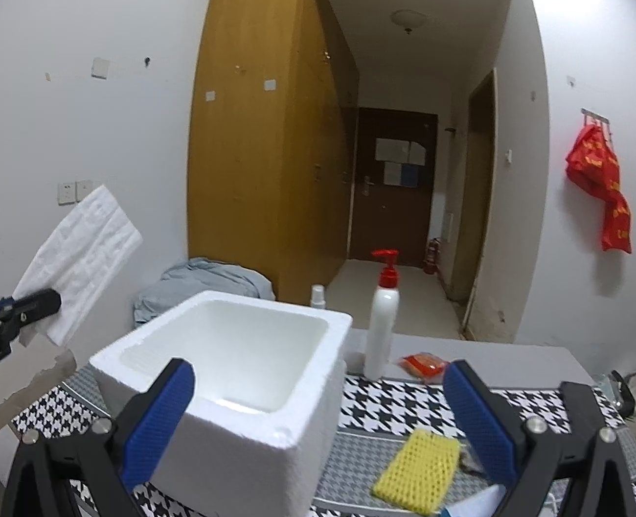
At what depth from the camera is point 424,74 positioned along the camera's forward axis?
3.141m

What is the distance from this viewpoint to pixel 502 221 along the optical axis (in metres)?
1.607

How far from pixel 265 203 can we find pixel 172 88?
2.742 feet

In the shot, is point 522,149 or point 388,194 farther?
point 388,194

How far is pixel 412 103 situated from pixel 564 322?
10.669ft

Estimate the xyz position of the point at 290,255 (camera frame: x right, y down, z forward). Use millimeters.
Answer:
(-160, -19, 1737)

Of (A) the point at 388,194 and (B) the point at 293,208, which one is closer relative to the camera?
(B) the point at 293,208

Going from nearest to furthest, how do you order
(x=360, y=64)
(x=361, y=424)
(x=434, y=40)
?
(x=361, y=424) < (x=434, y=40) < (x=360, y=64)

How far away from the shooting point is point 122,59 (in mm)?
890

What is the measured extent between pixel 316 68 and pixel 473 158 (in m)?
1.614

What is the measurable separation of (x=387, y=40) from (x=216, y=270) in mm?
2742

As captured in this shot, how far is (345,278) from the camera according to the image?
3274 millimetres

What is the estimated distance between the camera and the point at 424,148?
3495mm

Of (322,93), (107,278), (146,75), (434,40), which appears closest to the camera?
(107,278)

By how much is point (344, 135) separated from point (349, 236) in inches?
57.82

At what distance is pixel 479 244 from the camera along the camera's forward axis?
2493 mm

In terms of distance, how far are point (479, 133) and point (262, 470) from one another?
2.896m

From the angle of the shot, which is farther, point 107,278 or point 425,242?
point 425,242

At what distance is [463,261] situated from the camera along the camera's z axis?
2.612 meters

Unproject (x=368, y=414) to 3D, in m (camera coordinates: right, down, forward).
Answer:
(0.067, 0.207, 0.358)

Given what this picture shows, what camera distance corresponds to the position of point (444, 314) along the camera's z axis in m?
2.456

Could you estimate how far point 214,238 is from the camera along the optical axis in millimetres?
1617

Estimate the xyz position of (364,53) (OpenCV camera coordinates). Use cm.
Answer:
(53.0, -235.5, 282.6)
